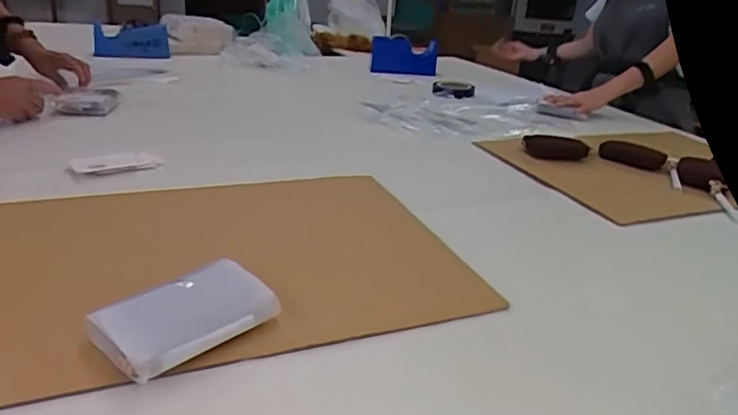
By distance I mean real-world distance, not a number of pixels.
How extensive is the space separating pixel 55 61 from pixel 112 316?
0.873 meters

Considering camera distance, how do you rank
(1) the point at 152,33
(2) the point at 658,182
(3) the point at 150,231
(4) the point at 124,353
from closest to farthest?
(4) the point at 124,353
(3) the point at 150,231
(2) the point at 658,182
(1) the point at 152,33

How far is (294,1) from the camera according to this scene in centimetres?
184.2

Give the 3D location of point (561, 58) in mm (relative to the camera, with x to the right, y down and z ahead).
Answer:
(602, -469, 1757)

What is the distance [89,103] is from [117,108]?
0.049 metres

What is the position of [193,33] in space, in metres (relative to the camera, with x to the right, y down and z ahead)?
(-0.524, -0.522, 1.672)

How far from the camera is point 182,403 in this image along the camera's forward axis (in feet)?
1.442

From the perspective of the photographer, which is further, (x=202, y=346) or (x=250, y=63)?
(x=250, y=63)

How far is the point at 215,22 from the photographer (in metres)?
1.609

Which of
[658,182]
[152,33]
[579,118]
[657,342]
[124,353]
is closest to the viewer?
[124,353]

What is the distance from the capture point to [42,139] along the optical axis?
2.988 feet

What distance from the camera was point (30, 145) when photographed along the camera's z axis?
2.885 ft

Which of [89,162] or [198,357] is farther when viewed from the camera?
[89,162]

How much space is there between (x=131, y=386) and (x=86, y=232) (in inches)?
13.67

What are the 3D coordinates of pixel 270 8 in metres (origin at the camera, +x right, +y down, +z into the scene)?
(-0.394, -0.798, 2.232)

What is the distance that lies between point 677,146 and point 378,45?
898 mm

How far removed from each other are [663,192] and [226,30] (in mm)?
1266

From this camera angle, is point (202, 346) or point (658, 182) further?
point (658, 182)

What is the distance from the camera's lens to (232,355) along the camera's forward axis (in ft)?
1.576

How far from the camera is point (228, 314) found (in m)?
0.482

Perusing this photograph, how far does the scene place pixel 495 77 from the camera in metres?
1.488

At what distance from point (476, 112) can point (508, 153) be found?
0.258 metres

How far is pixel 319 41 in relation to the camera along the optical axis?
2217mm
